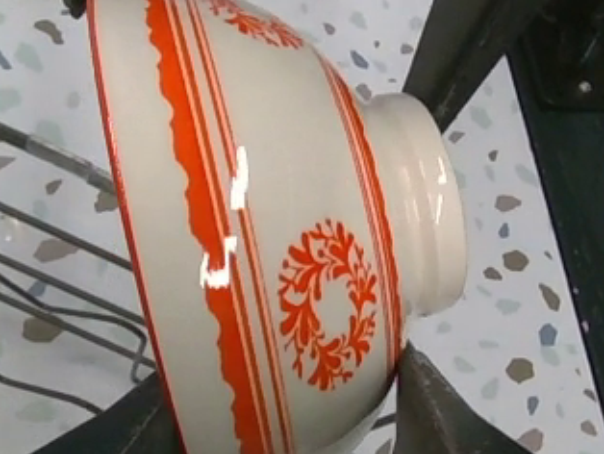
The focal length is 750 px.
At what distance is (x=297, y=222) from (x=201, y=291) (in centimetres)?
1.9

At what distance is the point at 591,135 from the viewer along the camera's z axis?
1.723 ft

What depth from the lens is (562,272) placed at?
466 mm

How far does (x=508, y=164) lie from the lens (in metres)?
0.495

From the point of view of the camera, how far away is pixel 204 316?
0.108 metres

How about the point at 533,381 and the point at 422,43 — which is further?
the point at 533,381

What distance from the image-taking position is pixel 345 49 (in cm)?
49.6

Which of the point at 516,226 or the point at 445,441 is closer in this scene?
the point at 445,441

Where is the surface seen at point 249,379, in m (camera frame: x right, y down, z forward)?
(-0.008, 0.023, 0.113)

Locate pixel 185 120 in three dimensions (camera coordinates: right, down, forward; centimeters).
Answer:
(-1.7, -1.6, 11.2)

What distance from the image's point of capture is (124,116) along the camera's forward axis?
11.0 centimetres

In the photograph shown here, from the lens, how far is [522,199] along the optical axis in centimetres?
48.5

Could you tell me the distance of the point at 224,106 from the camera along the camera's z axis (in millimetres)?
115

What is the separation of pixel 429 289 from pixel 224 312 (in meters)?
0.052

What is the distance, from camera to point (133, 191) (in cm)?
10.6

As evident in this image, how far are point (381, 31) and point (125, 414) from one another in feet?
1.460

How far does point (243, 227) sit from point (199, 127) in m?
0.016

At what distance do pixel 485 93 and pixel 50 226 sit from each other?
301 mm

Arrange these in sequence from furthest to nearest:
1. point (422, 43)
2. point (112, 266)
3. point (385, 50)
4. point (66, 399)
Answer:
1. point (385, 50)
2. point (112, 266)
3. point (66, 399)
4. point (422, 43)

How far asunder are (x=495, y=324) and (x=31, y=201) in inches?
10.37

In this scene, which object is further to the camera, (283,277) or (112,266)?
(112,266)

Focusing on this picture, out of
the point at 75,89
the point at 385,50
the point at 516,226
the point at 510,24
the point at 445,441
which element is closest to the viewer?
the point at 445,441

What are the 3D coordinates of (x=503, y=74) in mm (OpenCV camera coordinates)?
(144, -109, 531)
